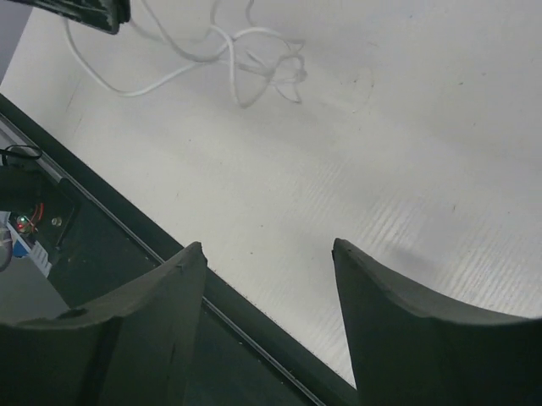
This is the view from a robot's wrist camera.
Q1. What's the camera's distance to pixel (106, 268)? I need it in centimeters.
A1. Around 40.6 centimeters.

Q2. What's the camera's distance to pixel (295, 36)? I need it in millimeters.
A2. Around 334 millimeters.

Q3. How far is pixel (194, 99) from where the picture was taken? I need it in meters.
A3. Around 0.382 meters.

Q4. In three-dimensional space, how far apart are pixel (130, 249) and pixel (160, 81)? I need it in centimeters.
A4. Around 21.0 centimeters.

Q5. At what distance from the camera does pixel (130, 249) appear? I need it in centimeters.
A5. Around 39.2 centimeters.

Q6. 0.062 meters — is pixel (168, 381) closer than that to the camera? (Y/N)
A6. N.

